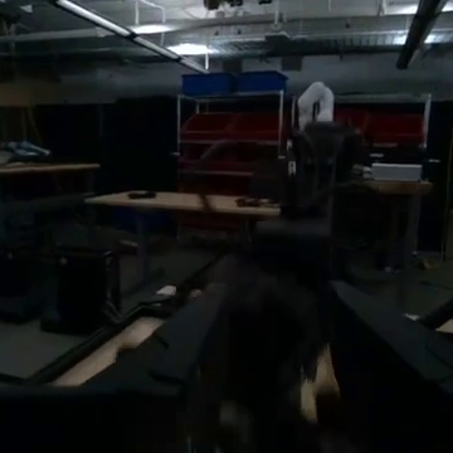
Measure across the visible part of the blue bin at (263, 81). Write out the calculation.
Physical size ≈ 46.7 cm
Edges: (237, 81), (286, 81)
Size in the image = 286 - 237 = 49 px
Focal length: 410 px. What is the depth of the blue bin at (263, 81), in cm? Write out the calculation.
Distance from the camera = focal length * physical size / size in the image = 410 * 46.7 / 49 = 390.8 cm
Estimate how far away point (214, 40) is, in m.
4.537
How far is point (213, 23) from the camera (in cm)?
428.3
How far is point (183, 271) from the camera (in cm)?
363.2
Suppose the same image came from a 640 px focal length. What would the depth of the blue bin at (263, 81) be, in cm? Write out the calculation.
Distance from the camera = focal length * physical size / size in the image = 640 * 46.7 / 49 = 610.0 cm
